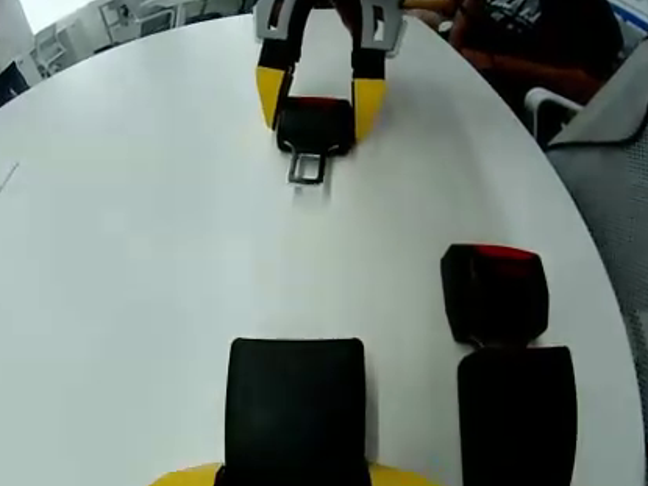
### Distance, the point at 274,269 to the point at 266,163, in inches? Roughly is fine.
3 inches

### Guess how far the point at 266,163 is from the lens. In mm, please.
220 millimeters

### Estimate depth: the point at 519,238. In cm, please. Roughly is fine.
19 centimeters

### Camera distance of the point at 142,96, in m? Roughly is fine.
0.31 meters

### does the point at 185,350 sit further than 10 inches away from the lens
no

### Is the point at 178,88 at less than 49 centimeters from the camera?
yes

